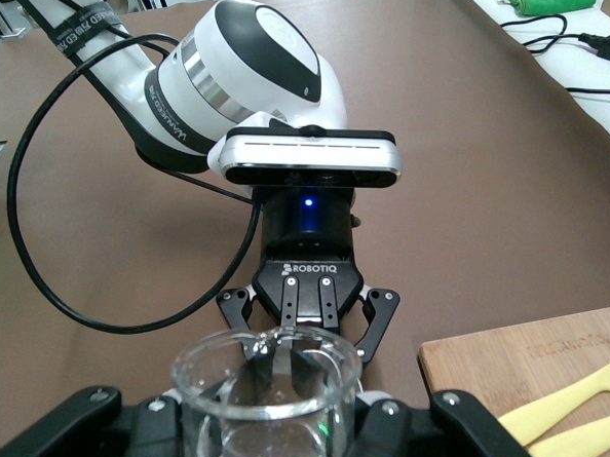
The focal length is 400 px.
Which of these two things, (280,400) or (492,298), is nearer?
(280,400)

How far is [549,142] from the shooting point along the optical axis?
52.0 cm

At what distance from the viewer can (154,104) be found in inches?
12.16

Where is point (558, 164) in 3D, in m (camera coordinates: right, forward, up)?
(0.318, 0.490, 0.080)

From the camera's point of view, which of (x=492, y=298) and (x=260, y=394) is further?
(x=492, y=298)

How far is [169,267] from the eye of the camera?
45.8cm

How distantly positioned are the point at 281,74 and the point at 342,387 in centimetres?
22.3

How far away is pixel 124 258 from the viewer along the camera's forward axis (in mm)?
477

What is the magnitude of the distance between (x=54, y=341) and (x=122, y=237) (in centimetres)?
14.1

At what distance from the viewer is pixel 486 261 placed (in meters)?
0.409

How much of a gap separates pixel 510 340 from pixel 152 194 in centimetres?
46.5

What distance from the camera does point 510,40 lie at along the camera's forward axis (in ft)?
2.360

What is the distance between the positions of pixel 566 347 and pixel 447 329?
0.310ft

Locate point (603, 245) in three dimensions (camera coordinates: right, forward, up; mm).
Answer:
(309, 403, -18)

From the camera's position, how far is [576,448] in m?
0.269

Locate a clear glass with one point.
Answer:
(265, 390)

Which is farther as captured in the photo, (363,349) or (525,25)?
(525,25)

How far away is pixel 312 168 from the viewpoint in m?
0.227
